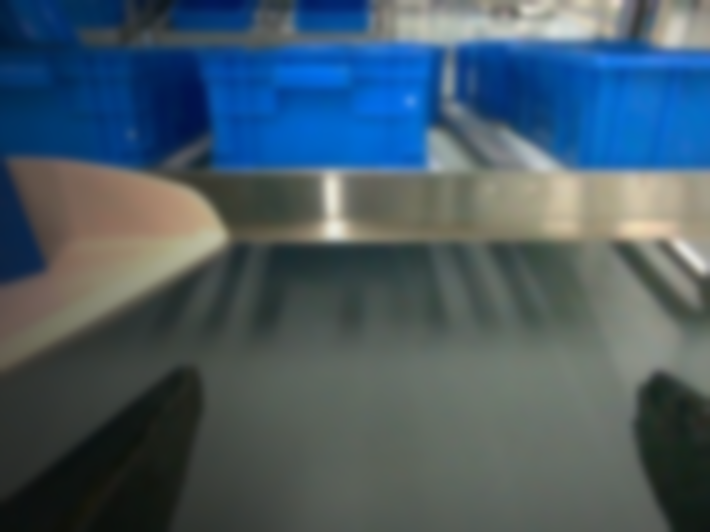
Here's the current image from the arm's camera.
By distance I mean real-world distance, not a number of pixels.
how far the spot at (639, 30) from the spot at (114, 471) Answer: 63.0 inches
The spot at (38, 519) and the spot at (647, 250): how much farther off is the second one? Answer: 47.0 inches
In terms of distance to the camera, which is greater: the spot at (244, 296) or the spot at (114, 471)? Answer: the spot at (244, 296)
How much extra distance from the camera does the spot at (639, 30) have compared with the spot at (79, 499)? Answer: 49.8 inches
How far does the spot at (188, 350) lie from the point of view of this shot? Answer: 38.9 inches
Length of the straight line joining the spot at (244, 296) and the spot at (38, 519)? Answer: 42.8 inches
